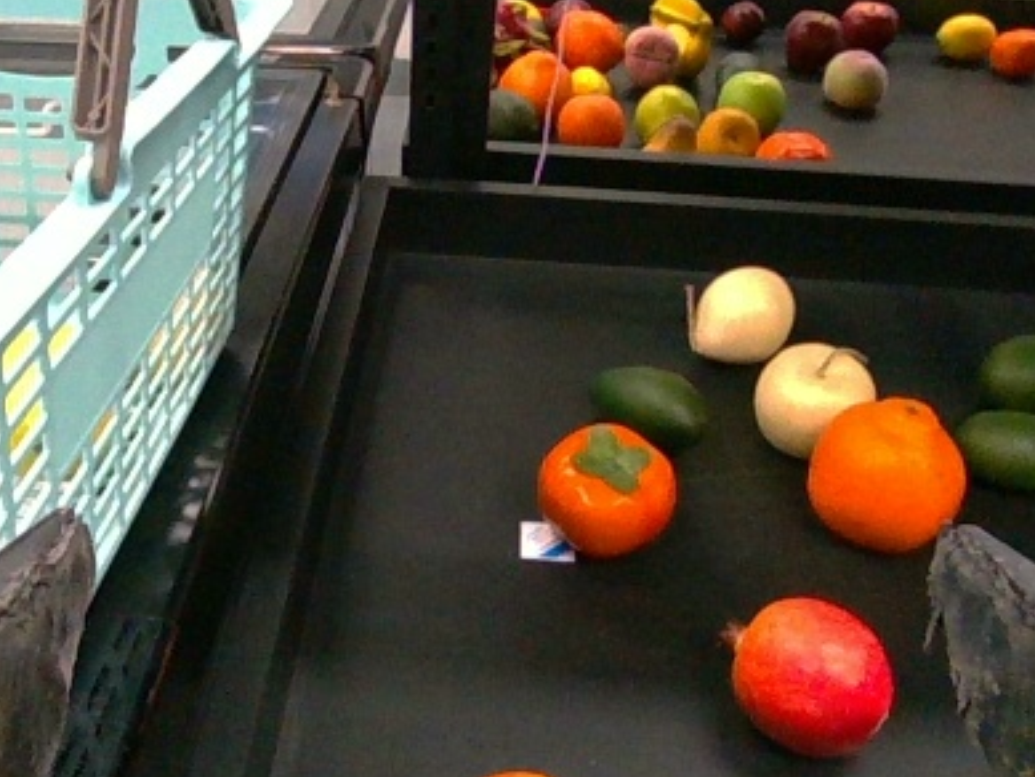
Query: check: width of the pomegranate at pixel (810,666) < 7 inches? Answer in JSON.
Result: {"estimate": true}
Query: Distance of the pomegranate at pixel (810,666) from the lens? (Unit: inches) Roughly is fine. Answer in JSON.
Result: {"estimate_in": 21}
